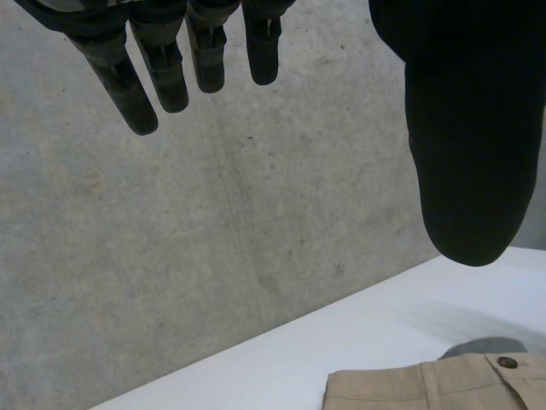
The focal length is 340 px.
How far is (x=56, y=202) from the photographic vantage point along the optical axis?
1.992ft

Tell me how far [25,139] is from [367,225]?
0.745 meters

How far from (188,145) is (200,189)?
9.2 cm

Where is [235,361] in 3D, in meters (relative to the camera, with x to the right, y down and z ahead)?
(-0.078, 0.309, 0.670)

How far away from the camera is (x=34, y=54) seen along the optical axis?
23.36 inches

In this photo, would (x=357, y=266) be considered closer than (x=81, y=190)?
No

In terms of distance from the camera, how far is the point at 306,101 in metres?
0.786

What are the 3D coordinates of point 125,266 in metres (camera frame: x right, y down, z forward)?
(-0.288, 0.113, 0.650)

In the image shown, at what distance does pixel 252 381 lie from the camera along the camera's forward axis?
608 mm

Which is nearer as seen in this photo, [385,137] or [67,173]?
[67,173]

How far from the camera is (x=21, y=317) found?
589 mm

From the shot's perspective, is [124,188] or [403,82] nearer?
[124,188]

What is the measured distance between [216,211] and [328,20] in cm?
53.5

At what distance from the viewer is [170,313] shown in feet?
2.230

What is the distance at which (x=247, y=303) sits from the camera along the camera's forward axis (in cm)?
73.8

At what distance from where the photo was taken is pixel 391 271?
875 millimetres

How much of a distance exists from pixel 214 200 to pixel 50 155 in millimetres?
310

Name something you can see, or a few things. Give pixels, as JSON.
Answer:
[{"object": "shorts", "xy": [443, 384]}]
